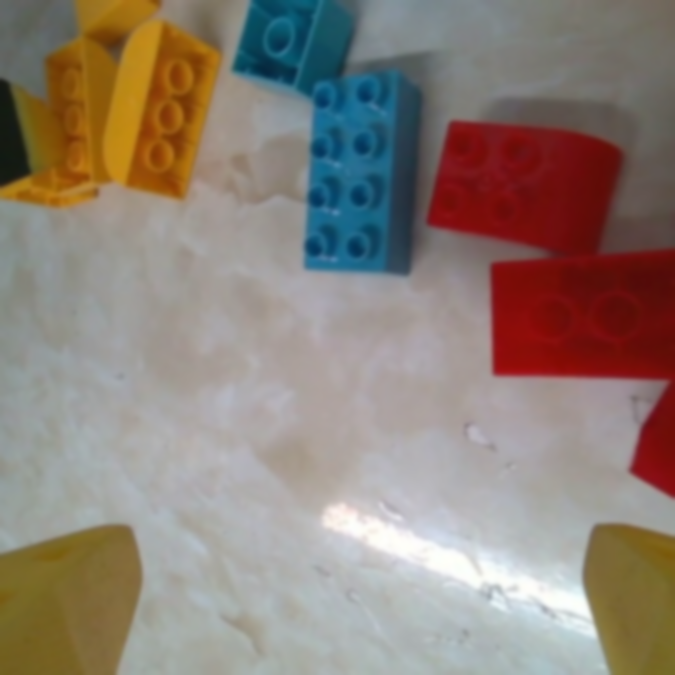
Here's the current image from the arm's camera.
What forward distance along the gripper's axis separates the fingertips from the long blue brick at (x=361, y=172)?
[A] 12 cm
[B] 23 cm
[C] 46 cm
A
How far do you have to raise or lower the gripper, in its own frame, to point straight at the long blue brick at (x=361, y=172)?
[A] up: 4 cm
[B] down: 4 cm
A
